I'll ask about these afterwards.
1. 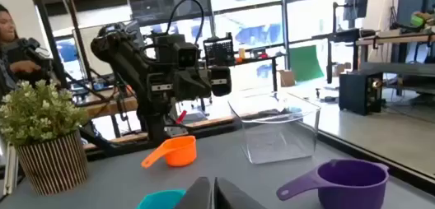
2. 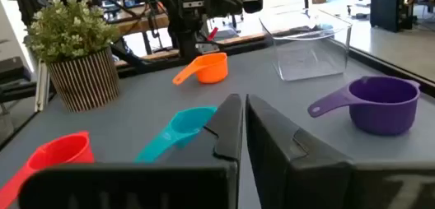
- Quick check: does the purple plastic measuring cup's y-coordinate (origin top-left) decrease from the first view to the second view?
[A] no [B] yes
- [B] yes
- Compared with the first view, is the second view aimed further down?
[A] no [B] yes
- [B] yes
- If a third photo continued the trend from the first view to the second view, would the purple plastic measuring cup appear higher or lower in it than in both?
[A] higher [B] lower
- [A] higher
